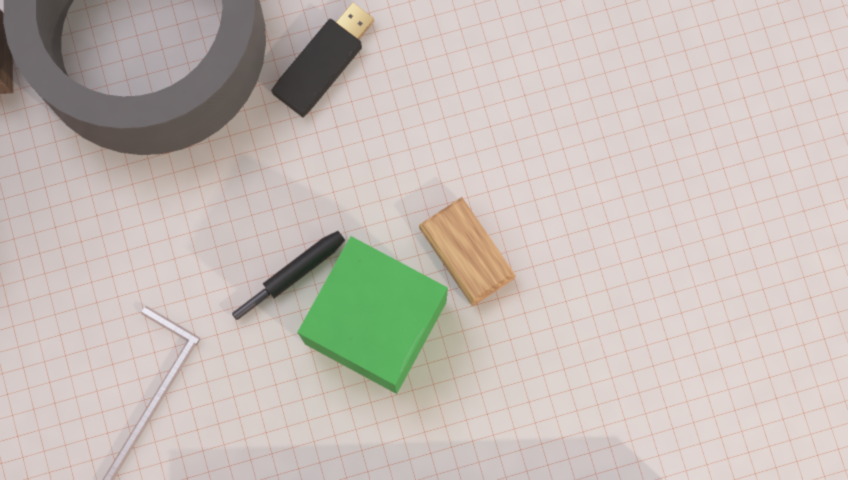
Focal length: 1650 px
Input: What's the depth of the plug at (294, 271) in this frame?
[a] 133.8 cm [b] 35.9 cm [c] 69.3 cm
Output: c
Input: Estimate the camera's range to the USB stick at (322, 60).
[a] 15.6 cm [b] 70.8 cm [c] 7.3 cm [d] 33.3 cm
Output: b
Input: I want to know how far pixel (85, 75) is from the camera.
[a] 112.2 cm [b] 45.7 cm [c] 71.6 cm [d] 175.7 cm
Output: c
